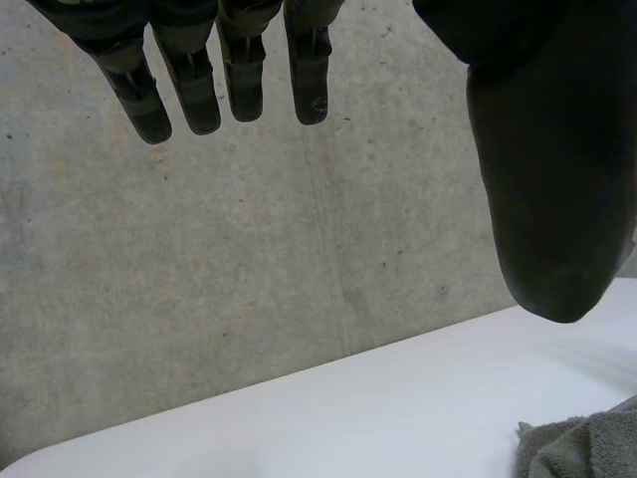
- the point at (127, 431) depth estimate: 60.4 centimeters
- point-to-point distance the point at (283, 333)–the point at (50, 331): 36.6 centimeters
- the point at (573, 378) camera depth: 53.9 centimeters
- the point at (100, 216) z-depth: 60.6 centimeters
